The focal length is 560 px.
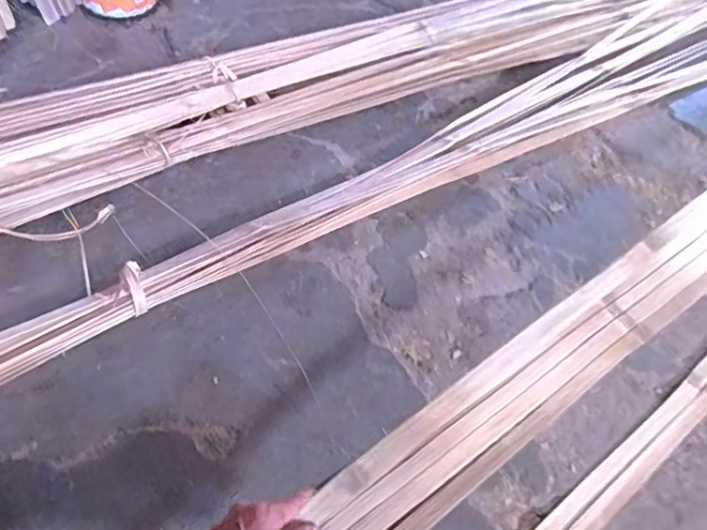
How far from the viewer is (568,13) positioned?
1.231 meters

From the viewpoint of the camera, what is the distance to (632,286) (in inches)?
34.36

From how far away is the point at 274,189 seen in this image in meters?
0.855

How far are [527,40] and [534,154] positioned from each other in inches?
11.07

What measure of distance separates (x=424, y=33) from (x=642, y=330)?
61.9 centimetres

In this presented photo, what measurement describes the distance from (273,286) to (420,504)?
317 millimetres

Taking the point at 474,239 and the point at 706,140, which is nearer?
the point at 474,239

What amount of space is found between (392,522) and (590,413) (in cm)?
29.6

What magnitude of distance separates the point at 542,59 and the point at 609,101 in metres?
0.149

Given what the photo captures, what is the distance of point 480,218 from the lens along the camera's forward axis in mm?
915

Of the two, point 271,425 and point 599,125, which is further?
point 599,125

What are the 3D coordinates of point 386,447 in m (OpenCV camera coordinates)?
(0.030, 0.182, 0.567)

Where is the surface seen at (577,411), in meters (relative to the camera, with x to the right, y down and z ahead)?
(0.268, 0.180, 0.735)

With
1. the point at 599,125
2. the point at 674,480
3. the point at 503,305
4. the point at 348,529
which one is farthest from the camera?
the point at 599,125

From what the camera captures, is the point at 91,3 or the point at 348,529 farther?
the point at 91,3

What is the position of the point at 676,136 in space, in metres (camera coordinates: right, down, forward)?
(0.583, -0.237, 1.129)

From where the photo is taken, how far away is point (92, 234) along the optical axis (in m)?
0.736

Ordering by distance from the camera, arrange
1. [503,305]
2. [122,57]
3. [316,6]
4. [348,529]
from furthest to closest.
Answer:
[316,6]
[122,57]
[503,305]
[348,529]

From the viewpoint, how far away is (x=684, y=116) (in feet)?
3.862

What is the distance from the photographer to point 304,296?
0.753m

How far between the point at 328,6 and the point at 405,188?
593mm

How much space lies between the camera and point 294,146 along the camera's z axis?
2.950ft

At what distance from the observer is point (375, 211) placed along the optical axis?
2.831 feet
